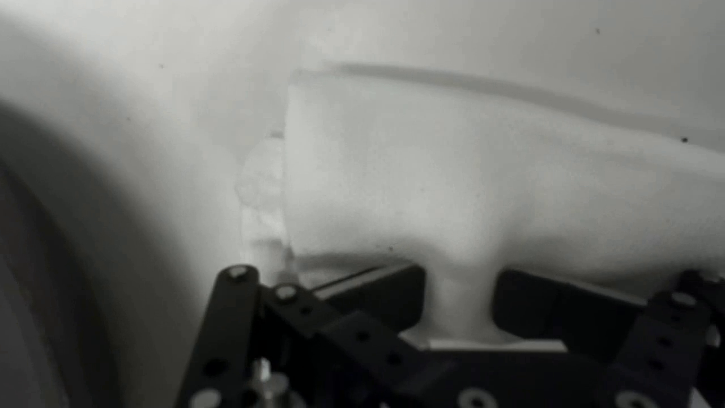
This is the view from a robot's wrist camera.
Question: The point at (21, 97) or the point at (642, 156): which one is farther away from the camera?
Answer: point at (21, 97)

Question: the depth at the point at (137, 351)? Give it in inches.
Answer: 6.6

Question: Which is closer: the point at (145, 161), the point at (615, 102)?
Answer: point at (615, 102)

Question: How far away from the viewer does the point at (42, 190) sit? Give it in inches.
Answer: 6.7

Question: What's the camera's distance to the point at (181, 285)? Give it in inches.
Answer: 6.4

